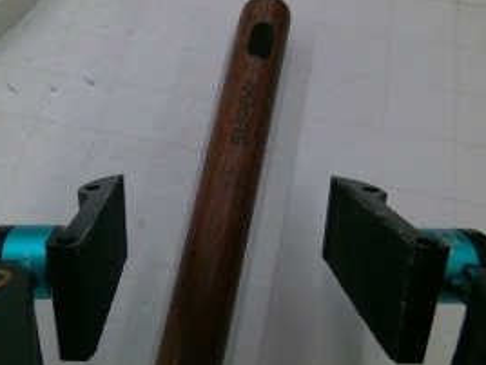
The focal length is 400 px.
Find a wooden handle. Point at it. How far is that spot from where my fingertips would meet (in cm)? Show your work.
Where the fingertips would meet: pixel (222, 211), depth: about 11.4 cm
Wooden handle: pixel (225, 204), depth: about 11.3 cm
Ahead = object depth - fingertip depth = 11.3 - 11.4 = -0.1 cm
Right of the fingertips: about 0.1 cm
Down from the fingertips: about -0.2 cm
Straight-line distance = sqrt(ahead^2 + right^2 + down^2) = sqrt((-0.1)^2 + 0.1^2 + (-0.2)^2) = 0.2 cm
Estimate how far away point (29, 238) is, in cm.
7.5
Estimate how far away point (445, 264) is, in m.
0.067
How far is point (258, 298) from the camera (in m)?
0.120
